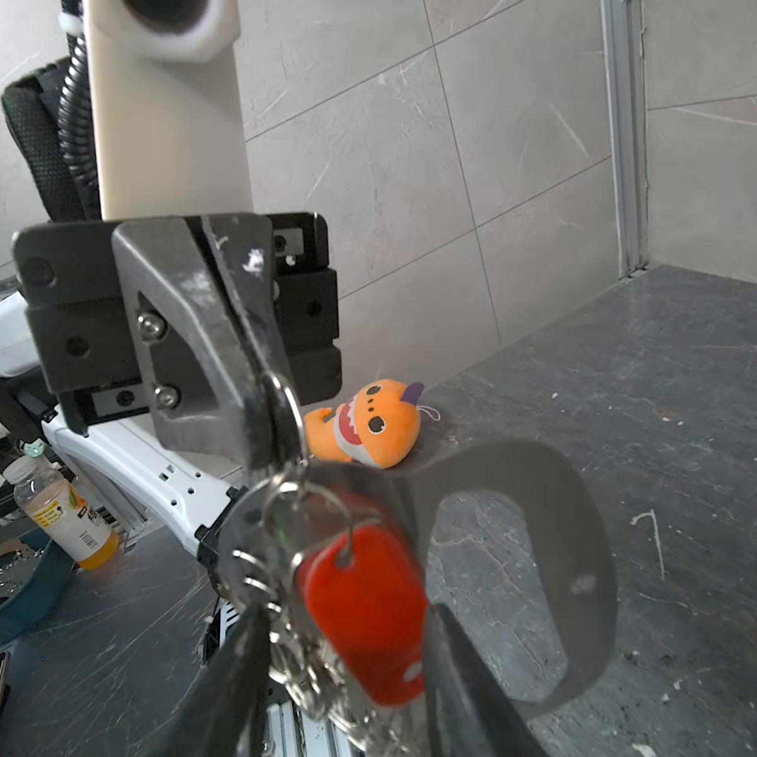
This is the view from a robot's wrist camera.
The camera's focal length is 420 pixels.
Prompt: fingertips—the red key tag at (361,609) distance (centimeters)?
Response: 1.6 cm

